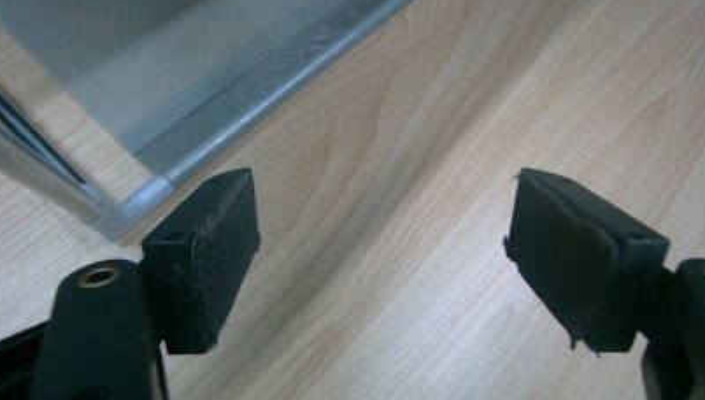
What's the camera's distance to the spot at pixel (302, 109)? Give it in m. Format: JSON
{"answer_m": 0.209}
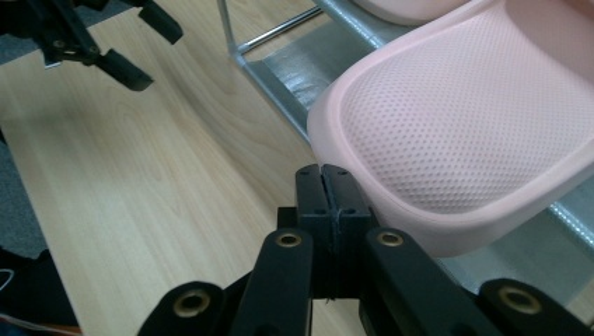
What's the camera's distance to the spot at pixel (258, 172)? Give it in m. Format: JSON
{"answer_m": 0.343}
